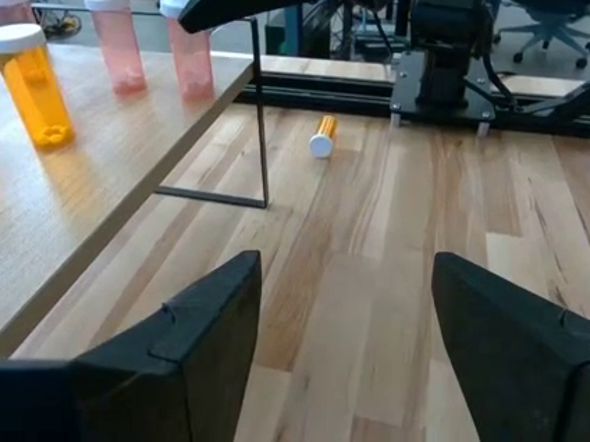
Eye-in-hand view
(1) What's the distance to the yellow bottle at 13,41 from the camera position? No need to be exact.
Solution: About 21 cm
